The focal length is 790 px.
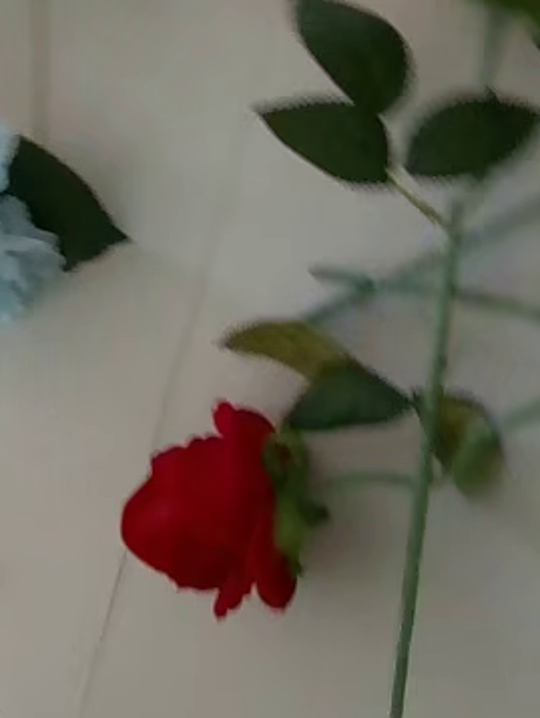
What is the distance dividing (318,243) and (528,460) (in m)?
0.13

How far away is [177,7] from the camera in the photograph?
0.41 metres

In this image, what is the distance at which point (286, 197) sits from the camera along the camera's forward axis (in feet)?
1.23

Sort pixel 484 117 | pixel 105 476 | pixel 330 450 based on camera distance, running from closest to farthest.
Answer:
pixel 484 117
pixel 330 450
pixel 105 476

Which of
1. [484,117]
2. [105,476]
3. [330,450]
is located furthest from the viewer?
[105,476]

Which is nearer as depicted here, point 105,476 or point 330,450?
point 330,450

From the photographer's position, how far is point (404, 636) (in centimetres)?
34.0

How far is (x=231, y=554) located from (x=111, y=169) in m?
0.22

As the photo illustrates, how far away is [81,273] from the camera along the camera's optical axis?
43.5cm

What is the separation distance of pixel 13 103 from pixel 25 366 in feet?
0.52

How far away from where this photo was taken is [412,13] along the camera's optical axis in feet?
1.14

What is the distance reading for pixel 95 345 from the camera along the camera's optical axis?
1.408ft

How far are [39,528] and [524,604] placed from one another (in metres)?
0.26

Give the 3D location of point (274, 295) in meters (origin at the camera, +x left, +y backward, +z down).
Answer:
(-0.001, -0.378, -0.030)

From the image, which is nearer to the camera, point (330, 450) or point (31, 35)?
point (330, 450)

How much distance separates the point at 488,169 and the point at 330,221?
0.08 meters

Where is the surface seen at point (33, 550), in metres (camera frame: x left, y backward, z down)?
(0.138, -0.449, 0.112)

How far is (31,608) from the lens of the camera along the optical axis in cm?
44.9

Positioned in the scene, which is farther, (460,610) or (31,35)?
(31,35)

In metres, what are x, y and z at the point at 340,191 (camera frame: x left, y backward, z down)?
(-0.031, -0.363, -0.076)

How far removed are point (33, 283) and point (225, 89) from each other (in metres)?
0.15

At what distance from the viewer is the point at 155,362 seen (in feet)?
1.34

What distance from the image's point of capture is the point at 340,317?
1.190ft
